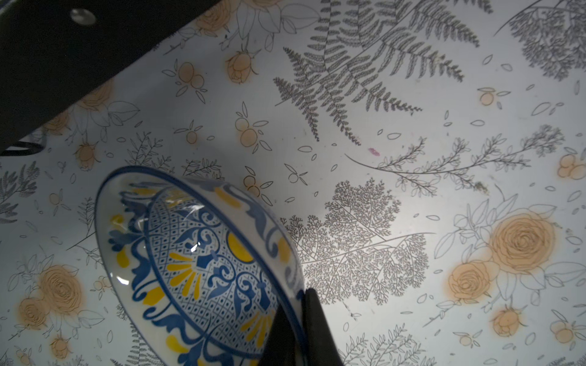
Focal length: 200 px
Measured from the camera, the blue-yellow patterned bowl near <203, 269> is 13.1 cm away.
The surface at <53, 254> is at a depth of 17.6 cm.
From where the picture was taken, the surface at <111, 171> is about 16.1 cm away.
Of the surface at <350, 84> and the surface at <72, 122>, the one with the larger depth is the surface at <72, 122>.
